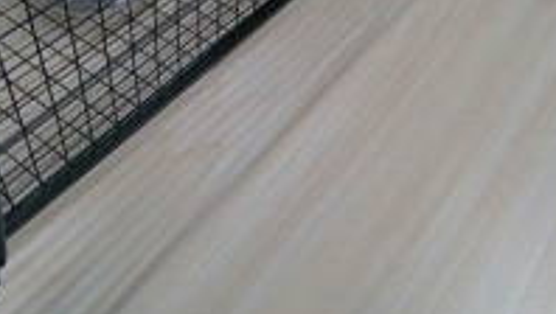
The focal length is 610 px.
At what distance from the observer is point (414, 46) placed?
31.5 cm

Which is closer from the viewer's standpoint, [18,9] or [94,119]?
[94,119]

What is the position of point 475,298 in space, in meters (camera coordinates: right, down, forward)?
(0.073, 0.052, 0.234)

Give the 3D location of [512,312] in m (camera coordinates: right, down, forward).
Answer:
(0.085, 0.057, 0.233)

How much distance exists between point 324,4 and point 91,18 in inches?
4.87

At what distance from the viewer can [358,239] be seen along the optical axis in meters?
0.24

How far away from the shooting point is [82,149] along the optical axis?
0.806 ft

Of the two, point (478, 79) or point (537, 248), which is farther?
point (478, 79)

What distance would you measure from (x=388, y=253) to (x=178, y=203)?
0.08 m

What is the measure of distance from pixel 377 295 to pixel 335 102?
0.10m

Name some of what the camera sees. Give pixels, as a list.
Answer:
- basket [71,51]

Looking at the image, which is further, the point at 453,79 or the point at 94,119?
the point at 453,79

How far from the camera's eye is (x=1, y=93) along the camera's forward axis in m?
0.27

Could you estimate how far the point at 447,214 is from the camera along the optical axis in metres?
0.26

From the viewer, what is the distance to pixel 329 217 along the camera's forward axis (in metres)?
0.25

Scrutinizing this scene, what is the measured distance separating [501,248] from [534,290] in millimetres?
19

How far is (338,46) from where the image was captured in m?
0.31

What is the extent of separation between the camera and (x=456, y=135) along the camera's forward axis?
0.923 ft
